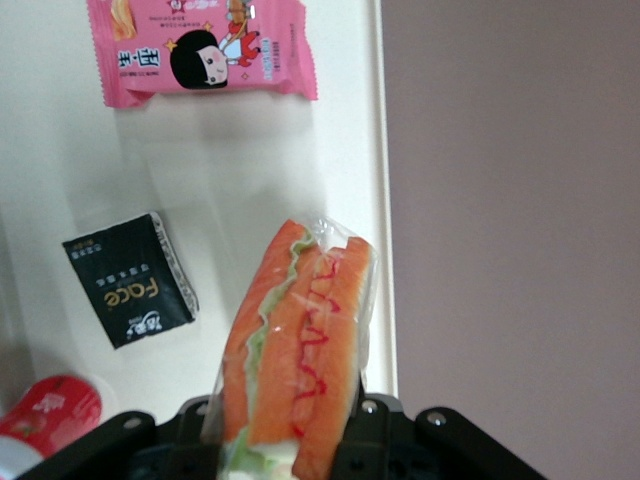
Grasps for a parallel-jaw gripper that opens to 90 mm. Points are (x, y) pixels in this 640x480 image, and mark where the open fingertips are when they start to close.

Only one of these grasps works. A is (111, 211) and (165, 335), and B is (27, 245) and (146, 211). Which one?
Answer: A

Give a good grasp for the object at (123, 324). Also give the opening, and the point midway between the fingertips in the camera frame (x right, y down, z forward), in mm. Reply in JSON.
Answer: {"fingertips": [[81, 307], [198, 245]], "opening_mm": 85, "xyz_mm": [-120, 23, 249]}

